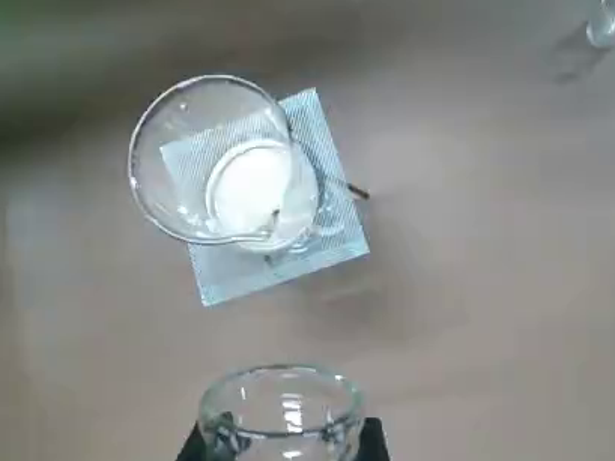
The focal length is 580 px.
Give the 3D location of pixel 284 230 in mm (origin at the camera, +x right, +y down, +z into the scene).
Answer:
(-16, 0, 415)

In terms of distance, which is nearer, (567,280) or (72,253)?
(567,280)

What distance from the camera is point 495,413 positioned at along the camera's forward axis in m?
0.51

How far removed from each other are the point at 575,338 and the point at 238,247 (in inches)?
12.07

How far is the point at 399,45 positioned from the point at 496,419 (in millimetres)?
355

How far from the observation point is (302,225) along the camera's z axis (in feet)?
1.36

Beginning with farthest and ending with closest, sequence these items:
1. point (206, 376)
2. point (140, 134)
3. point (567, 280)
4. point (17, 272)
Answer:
point (17, 272), point (206, 376), point (567, 280), point (140, 134)

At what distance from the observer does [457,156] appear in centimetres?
53.3

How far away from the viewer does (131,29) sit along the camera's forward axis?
600mm

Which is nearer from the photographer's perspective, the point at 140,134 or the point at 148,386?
the point at 140,134

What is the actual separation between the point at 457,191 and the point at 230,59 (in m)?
0.26

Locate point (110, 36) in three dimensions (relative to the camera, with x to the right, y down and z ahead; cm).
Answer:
(-20.2, -19.9, 60.3)

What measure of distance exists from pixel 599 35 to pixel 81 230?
1.726ft

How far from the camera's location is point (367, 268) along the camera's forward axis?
1.761 ft

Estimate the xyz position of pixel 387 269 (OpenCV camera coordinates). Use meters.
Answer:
(0.073, 0.036, 0.534)

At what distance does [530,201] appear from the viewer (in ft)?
1.70

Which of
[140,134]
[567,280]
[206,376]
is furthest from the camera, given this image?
[206,376]

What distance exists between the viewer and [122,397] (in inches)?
22.15

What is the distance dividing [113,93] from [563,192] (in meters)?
0.45

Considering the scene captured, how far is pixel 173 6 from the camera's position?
59.4 cm

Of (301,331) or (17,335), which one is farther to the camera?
(17,335)

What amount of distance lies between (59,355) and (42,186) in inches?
6.72

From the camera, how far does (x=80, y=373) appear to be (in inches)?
22.52
